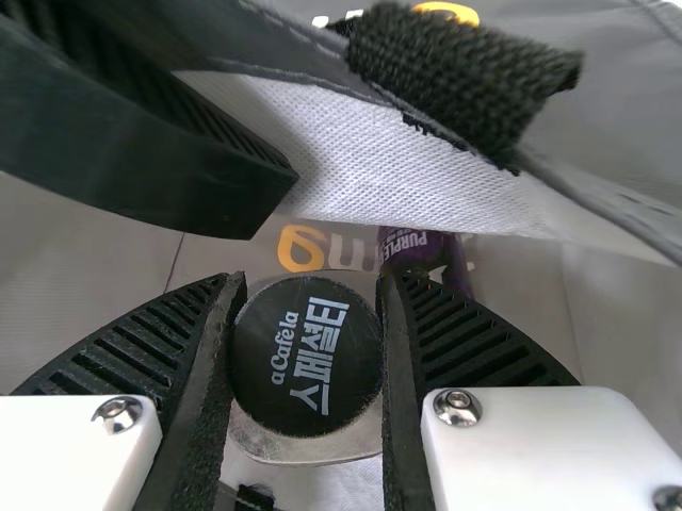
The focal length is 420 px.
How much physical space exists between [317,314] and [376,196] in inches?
1.42

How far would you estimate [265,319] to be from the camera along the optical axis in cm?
10.1

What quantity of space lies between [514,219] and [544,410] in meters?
0.058

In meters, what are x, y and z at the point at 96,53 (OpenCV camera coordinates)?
(-0.045, -0.037, 0.075)

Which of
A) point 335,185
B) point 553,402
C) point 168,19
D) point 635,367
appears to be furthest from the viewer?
point 635,367

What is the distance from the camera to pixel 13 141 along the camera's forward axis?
0.068m

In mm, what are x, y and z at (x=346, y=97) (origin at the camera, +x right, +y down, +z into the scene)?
(1, -36, 96)

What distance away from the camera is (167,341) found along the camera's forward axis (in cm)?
8.9

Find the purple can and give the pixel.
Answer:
(411,248)

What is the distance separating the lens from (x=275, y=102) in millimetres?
100

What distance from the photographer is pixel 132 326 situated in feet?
0.297

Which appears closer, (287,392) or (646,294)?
(287,392)

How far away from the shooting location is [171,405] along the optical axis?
72 millimetres

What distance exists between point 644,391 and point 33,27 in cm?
31.6

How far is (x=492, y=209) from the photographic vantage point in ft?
0.353

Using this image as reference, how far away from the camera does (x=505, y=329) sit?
0.287 ft

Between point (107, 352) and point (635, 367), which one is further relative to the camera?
point (635, 367)

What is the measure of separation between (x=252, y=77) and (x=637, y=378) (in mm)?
278
